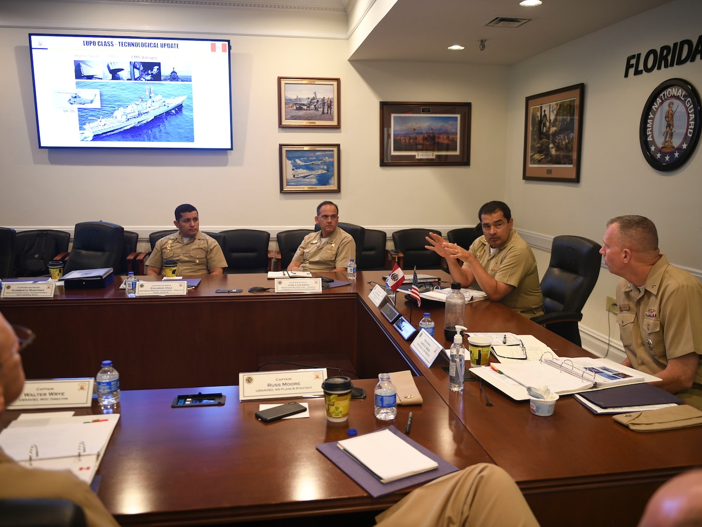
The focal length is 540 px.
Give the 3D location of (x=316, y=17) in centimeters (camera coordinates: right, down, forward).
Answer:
(-32, -226, 496)

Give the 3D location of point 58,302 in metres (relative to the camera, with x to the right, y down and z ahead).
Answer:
(-1.53, 0.21, 2.86)

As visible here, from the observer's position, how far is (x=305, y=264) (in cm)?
405

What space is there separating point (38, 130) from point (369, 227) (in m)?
3.06

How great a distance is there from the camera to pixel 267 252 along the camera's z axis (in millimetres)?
4675

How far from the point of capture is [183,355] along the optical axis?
3003 millimetres

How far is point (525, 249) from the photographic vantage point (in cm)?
295

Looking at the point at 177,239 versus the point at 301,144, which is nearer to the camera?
the point at 177,239

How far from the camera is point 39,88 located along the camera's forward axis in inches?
185

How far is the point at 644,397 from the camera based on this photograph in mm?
1536

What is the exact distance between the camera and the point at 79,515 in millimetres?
733

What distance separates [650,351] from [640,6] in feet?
7.88

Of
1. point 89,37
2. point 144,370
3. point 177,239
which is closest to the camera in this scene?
point 144,370

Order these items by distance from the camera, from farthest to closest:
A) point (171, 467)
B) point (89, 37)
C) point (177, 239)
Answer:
1. point (89, 37)
2. point (177, 239)
3. point (171, 467)

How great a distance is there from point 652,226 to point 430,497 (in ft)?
4.76

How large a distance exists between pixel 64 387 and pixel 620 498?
58.3 inches

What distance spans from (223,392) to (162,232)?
3.19 meters

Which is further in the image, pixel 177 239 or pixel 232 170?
pixel 232 170

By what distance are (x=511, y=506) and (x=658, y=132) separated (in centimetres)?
314

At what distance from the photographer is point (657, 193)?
3.38m

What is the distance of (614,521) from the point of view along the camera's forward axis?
120 centimetres

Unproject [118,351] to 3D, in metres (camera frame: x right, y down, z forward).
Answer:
(-1.25, 0.47, 2.94)

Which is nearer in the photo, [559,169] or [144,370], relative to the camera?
[144,370]
